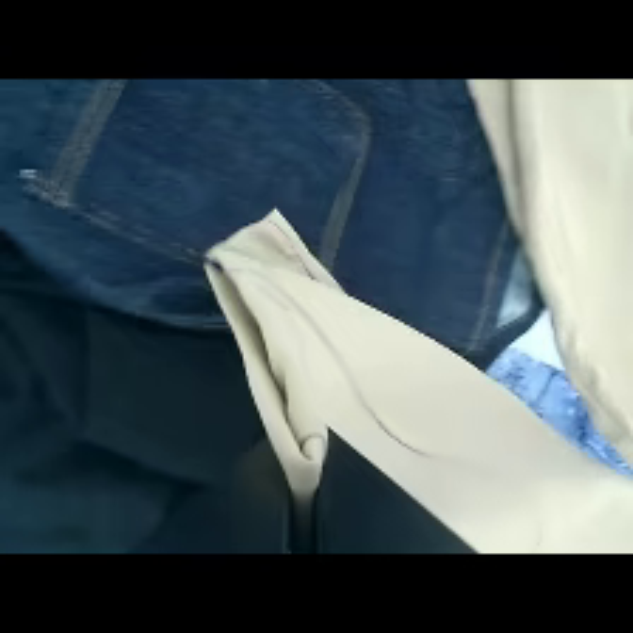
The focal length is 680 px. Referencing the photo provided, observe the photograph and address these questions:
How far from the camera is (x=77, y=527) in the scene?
0.309 metres

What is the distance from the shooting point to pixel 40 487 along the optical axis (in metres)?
0.307

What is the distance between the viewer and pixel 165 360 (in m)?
0.330

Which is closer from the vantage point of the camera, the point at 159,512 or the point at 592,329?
the point at 159,512

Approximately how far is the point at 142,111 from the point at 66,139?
40mm

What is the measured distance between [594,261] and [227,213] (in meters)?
0.247

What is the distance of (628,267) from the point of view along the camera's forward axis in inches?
17.91

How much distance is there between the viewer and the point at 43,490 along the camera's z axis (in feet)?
1.005

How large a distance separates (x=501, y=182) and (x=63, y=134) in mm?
256

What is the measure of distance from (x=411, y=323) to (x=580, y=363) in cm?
14.4

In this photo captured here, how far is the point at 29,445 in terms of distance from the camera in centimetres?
31.8

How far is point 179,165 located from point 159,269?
0.056 meters

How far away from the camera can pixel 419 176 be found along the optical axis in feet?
1.320

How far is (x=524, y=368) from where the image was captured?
45.6 centimetres

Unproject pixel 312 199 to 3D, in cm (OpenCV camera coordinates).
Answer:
(1.0, -7.1, 37.5)

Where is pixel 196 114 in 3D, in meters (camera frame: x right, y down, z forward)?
(-0.051, -0.110, 0.350)

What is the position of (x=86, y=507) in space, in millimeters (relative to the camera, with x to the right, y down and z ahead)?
(-95, 82, 310)

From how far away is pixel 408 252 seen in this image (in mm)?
395

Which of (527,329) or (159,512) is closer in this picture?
(159,512)

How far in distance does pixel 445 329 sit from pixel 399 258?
0.164 feet
